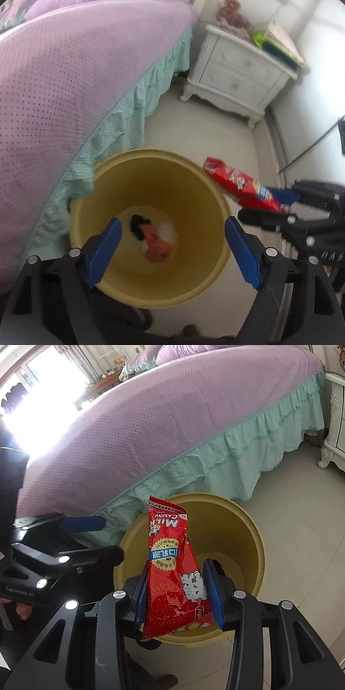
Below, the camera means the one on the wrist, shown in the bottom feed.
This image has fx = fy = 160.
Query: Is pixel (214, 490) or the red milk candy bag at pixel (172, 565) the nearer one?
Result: the red milk candy bag at pixel (172, 565)
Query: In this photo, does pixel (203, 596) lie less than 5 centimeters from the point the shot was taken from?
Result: nope
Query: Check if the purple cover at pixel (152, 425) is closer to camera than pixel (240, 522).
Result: yep
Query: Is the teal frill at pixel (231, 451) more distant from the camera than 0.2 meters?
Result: yep
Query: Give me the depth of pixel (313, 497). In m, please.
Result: approximately 0.461 meters
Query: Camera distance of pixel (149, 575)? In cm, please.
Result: approximately 9.3 centimeters
